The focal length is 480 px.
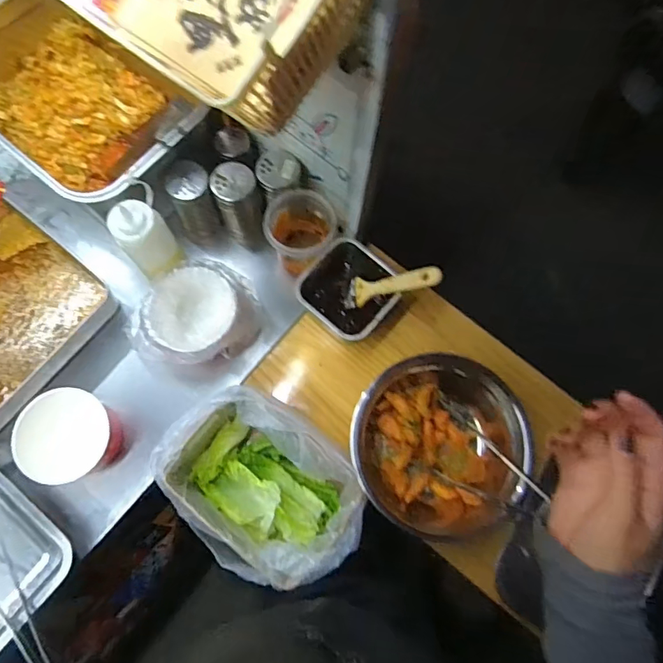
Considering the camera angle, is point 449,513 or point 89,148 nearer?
point 449,513

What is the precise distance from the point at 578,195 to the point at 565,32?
1.690ft

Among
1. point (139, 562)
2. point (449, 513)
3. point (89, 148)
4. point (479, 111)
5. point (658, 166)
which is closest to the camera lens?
point (449, 513)

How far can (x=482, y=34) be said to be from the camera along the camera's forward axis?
5.613 feet

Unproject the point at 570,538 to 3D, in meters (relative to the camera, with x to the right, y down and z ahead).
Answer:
(0.164, 0.142, 0.331)

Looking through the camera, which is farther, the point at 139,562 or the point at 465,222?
the point at 465,222

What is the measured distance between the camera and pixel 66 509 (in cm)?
64.3

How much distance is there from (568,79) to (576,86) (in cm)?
3.7

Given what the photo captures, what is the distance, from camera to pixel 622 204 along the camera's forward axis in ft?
4.841

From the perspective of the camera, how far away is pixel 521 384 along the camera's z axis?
0.715 m

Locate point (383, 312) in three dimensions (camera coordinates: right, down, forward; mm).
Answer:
(70, -25, 649)

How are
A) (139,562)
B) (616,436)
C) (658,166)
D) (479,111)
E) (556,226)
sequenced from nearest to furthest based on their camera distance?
(616,436), (139,562), (658,166), (556,226), (479,111)

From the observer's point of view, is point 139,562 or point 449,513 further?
point 139,562

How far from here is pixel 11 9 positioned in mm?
727

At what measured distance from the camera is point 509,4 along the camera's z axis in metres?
1.623

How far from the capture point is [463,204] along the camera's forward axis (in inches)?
79.69

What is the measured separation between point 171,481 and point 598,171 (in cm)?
156.7

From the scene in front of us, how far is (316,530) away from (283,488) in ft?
0.246

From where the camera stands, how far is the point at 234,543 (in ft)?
2.063

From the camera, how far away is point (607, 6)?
1430 mm

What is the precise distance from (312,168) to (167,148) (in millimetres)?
197

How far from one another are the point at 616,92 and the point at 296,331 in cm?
136.3

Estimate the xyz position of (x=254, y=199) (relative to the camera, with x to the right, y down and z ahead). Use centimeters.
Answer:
(-11.4, -19.4, 70.9)
